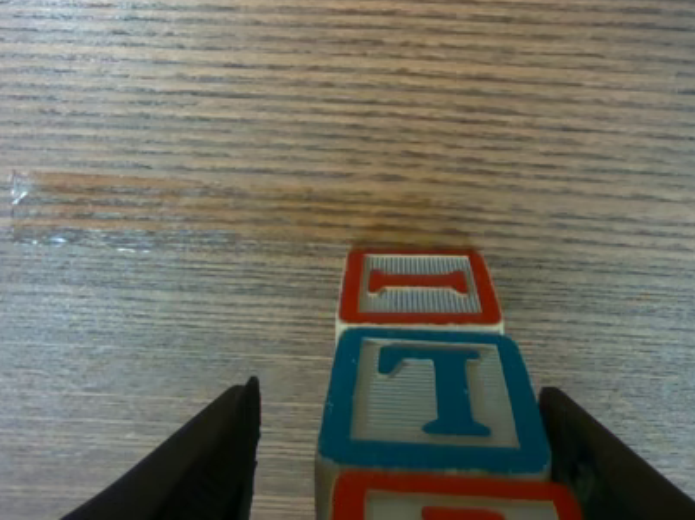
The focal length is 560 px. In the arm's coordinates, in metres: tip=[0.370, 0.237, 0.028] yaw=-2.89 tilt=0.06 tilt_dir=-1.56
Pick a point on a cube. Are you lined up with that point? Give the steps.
Cube: at (414, 289)
Spot straight below the gripper: (393, 297)
Gap right in the image ≈ 0.004 m
Gap up in the image ≈ 0.013 m
Image right, in the arm's axes = (cos(yaw), sin(yaw)) = (cos(-2.89), sin(-2.89)) = (-0.969, -0.249)
Image up, in the arm's axes = (-sin(yaw), cos(yaw)) = (0.249, -0.969)
Move = gap right × image right + gap up × image up = 0.004 × (-0.969, -0.249) + 0.013 × (0.249, -0.969) = (-0.001, -0.014) m
New position = tip + move = (0.370, 0.237) + (-0.001, -0.014) = (0.369, 0.223) m
Length of the move = √((-0.001)² + (-0.014)²) = 0.014 m
Lined up (within 0.02 m)? 0.014 < 0.02, so yes
